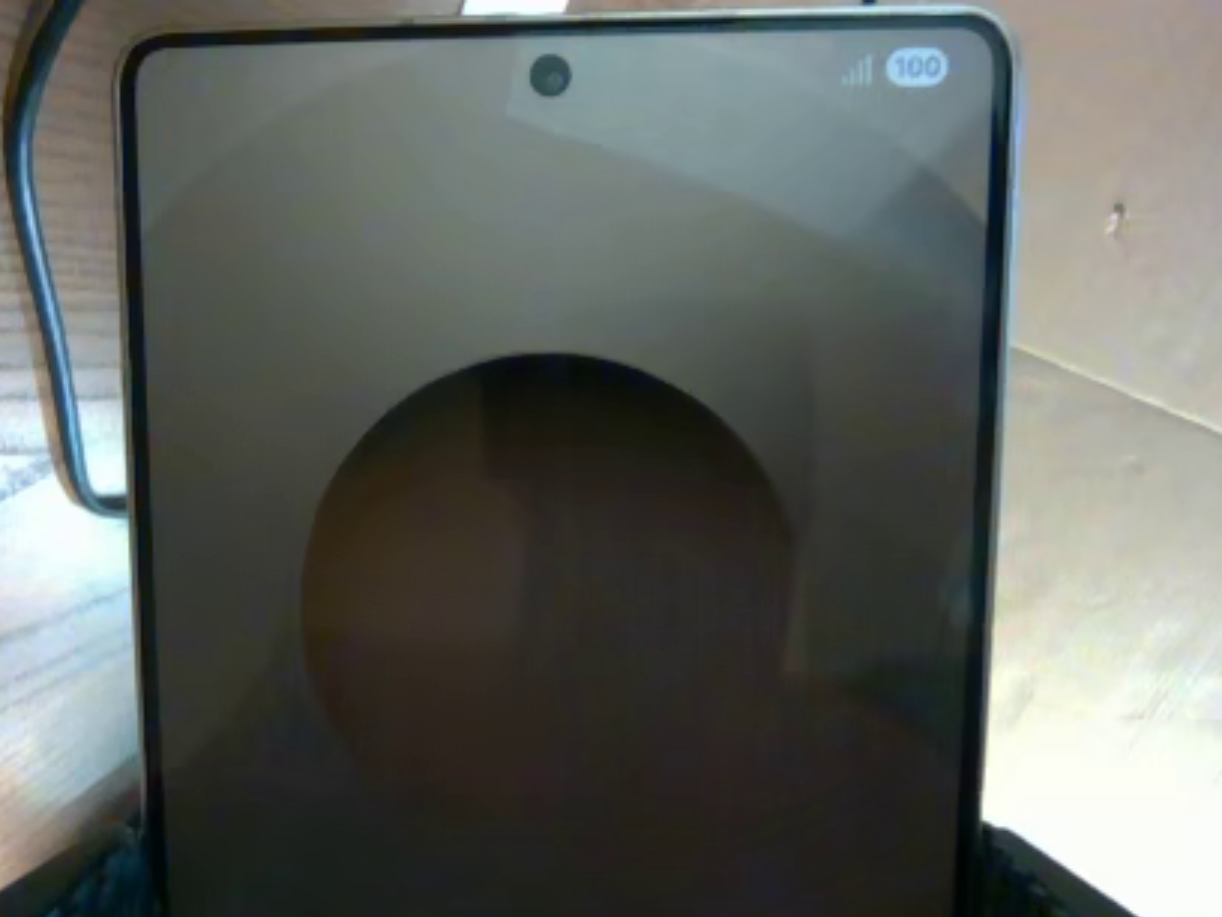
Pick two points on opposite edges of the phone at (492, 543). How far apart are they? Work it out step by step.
Actual size ≈ 7.5 cm
Edges: (136, 543), (992, 543)
Size in the image = 992 - 136 = 856 px
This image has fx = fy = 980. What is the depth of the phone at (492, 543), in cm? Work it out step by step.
Depth = focal length · actual size / size in the image = 980 · 7.5 / 856 = 8.6 cm
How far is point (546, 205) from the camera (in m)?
0.082
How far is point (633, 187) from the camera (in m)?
0.082
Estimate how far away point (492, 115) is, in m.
0.081
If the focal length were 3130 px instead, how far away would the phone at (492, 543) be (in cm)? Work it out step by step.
Depth = focal length · actual size / size in the image = 3130 · 7.5 / 856 = 27.4 cm
